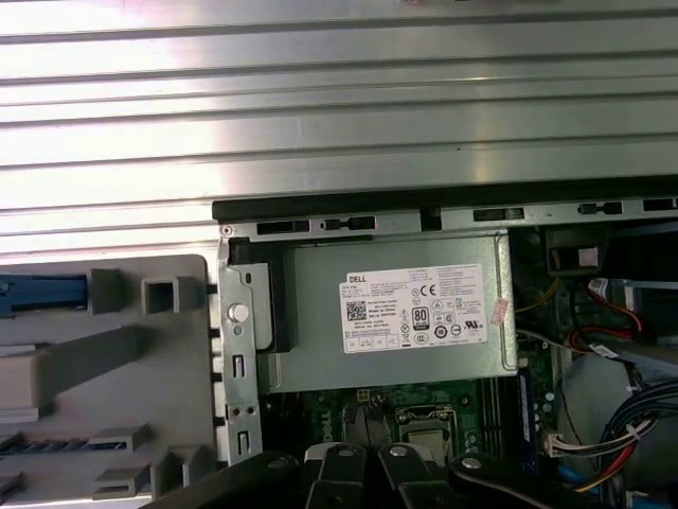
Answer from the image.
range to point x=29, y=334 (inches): 14.3
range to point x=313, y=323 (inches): 8.7
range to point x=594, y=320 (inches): 13.6
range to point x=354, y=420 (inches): 13.9
